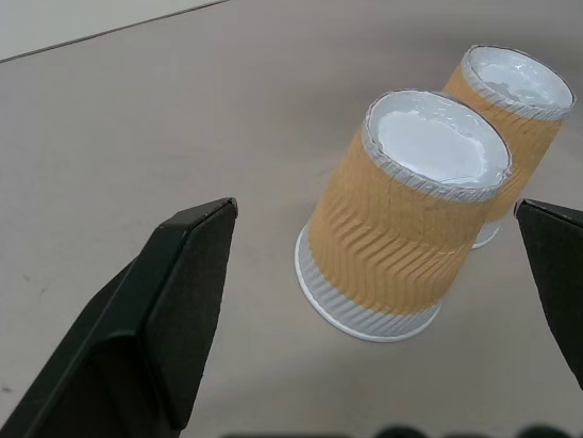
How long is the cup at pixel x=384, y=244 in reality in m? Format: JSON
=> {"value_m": 0.102}
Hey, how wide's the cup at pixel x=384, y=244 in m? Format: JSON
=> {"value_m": 0.056}
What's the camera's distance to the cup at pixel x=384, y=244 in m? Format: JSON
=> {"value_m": 0.142}
